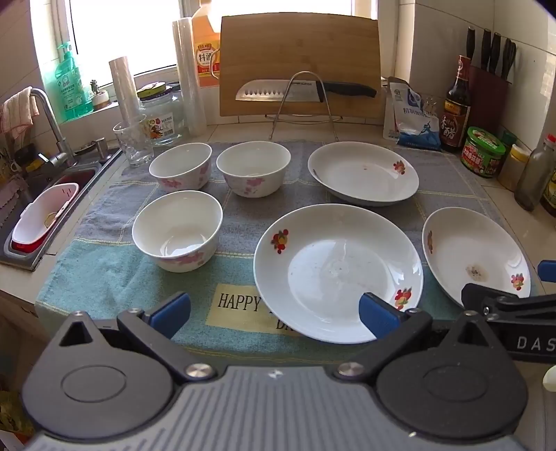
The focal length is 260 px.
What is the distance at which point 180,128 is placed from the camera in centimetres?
57.1

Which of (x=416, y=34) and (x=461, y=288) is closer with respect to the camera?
(x=461, y=288)

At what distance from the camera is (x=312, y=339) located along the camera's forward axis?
237 mm

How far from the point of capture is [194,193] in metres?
0.320

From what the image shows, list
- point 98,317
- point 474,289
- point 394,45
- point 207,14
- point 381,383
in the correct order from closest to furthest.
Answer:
point 381,383 → point 474,289 → point 98,317 → point 207,14 → point 394,45

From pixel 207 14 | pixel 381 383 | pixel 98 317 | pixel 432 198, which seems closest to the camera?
pixel 381 383

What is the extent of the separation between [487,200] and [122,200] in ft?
2.245

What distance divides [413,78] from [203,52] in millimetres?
525

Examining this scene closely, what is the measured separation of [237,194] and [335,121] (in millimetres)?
380

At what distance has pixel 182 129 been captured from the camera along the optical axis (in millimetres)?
576

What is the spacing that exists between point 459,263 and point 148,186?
20.38 inches

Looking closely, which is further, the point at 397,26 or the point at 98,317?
the point at 397,26

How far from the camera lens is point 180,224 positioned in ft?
1.062

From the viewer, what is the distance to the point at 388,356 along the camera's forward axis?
0.064 m

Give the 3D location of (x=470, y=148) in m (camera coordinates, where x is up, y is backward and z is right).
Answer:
(0.184, -0.443, 0.429)

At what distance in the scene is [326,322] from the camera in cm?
24.2

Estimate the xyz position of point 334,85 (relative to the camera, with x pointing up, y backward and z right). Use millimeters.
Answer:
(300, -473, 118)

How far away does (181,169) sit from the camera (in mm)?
432

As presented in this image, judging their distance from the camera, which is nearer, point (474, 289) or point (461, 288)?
point (474, 289)

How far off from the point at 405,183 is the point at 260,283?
0.970 ft

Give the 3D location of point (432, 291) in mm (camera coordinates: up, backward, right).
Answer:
(-72, -264, 183)

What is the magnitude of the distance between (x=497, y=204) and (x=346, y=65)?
16.90 inches

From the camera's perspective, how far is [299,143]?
52.6 centimetres
